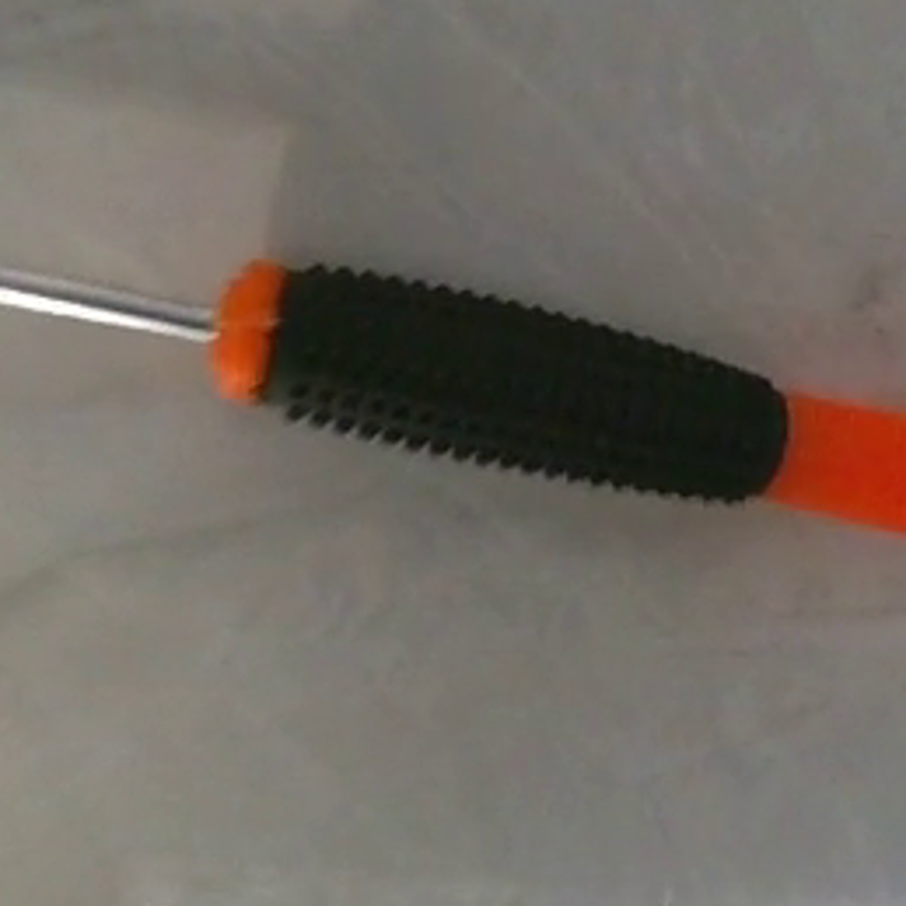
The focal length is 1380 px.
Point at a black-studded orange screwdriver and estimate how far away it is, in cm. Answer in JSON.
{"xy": [446, 372], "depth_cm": 10.7}
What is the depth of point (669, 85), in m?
0.12
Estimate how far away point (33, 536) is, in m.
0.12
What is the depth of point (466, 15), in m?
0.11
